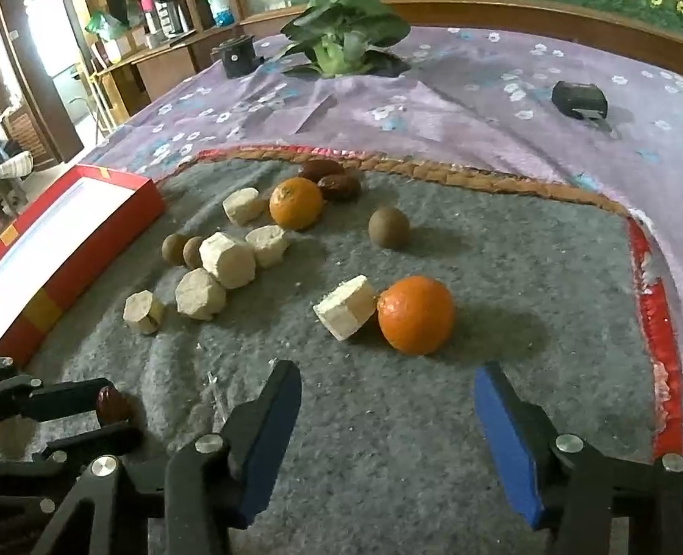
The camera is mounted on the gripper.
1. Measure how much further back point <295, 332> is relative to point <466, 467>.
2.4 inches
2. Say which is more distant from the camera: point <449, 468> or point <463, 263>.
point <463, 263>
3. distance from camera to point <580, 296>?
6.5 inches
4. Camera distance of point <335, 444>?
5.8 inches
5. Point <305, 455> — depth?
5.7 inches
